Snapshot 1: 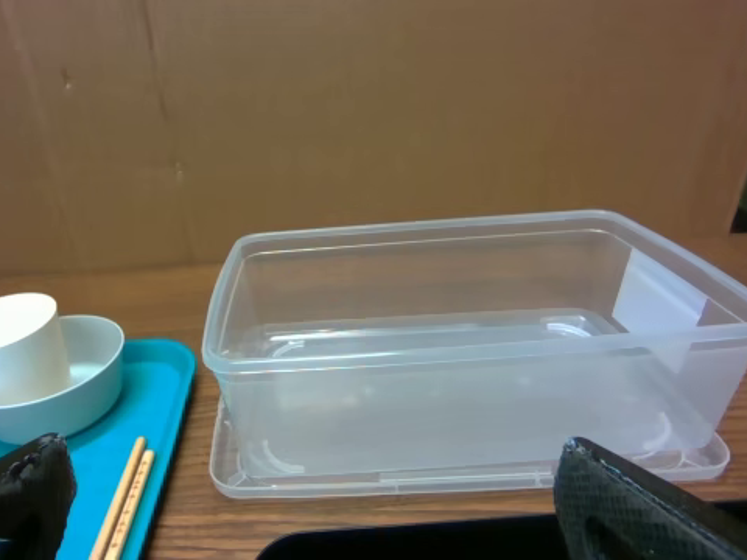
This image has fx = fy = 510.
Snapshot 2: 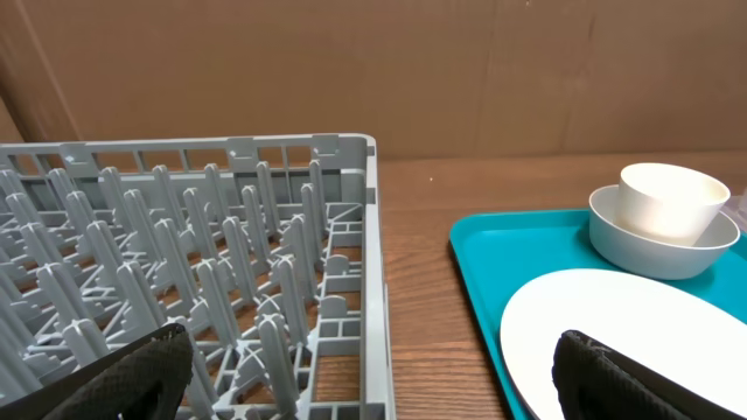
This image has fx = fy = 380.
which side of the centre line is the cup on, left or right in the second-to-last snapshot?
left
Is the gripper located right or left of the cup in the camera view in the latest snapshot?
left
